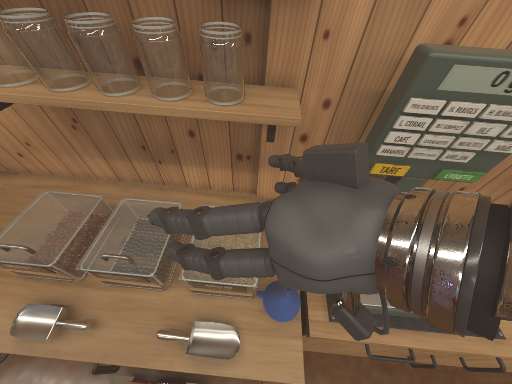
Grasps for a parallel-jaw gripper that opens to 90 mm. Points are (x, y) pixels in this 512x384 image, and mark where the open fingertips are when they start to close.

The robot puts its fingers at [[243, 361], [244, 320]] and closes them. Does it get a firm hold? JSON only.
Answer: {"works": false, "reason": "misses"}

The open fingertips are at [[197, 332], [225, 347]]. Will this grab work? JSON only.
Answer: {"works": false, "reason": "too_narrow"}

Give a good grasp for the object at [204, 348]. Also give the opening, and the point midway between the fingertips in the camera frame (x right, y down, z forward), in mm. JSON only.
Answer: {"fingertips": [[195, 360], [204, 319]], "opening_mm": 90, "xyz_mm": [-150, 393, 541]}

